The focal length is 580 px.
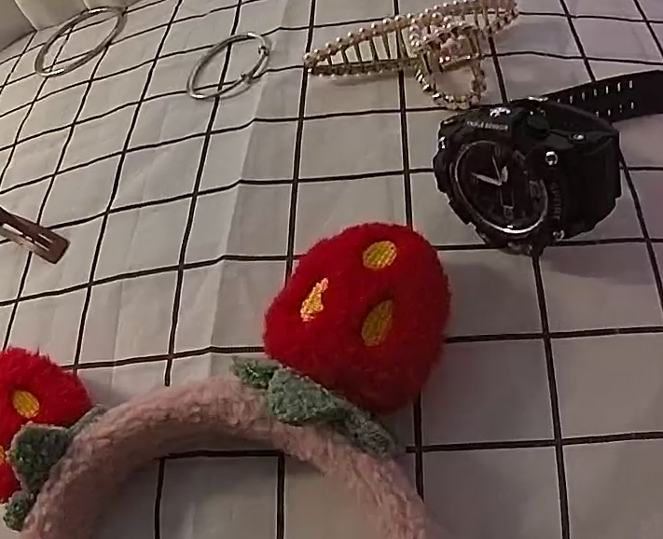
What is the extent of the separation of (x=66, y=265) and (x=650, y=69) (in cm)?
30.7

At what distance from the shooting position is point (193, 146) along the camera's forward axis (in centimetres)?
27.6

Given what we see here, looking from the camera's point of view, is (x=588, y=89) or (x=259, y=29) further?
(x=259, y=29)

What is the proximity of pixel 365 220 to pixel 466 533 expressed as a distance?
0.418 ft

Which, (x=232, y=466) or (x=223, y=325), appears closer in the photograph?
(x=232, y=466)

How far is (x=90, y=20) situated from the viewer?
1.266 feet

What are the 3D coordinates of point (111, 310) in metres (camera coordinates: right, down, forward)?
(-0.095, 0.014, 0.237)

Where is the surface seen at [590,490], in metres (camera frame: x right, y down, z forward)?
(0.085, 0.069, 0.164)

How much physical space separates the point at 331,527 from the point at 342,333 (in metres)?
0.064

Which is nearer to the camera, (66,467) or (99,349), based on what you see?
(66,467)

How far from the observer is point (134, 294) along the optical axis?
238 millimetres

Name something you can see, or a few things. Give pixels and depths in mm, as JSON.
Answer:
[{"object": "pink headband", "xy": [377, 506], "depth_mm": 149}, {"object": "black watch", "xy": [524, 172], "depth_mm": 185}]

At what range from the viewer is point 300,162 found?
0.256 meters

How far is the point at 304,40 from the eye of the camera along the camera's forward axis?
1.002 feet

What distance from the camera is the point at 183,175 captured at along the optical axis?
26.7 cm

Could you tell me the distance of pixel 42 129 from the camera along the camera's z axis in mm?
323

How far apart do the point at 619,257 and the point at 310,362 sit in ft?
0.416

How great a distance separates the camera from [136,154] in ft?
0.932
